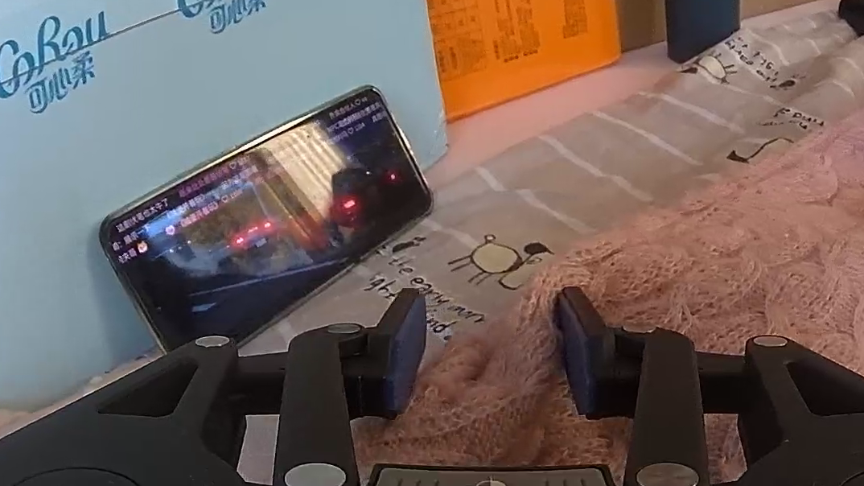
> the phone located at 267,223 broader than 0.05 m
Format: JSON
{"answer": true}
> Find the distance between the phone located at 267,223 and the camera. Give it in m. Format: JSON
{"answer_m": 0.256}
